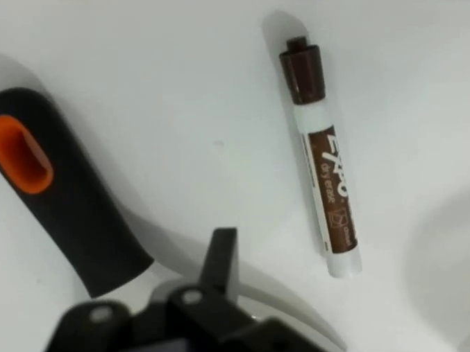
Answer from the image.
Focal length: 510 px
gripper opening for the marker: 1.6cm
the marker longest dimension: 12.2cm
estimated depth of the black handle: 23.0cm
